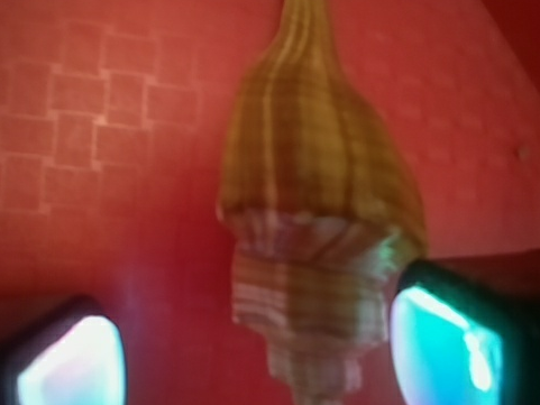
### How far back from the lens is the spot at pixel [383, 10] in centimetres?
Close to 7.2 cm.

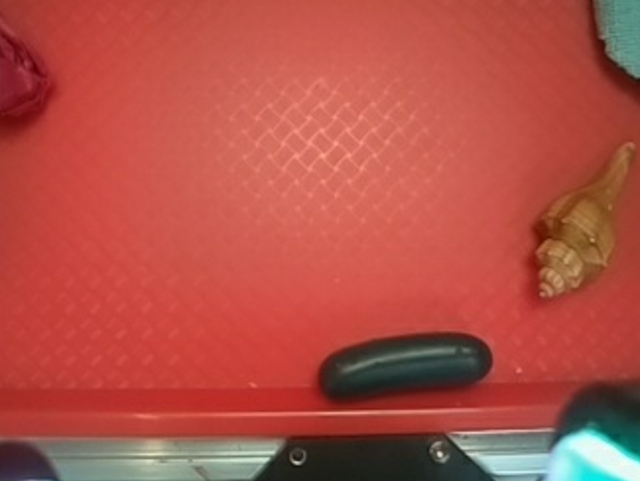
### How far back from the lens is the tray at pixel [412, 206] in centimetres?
Close to 28.8 cm.

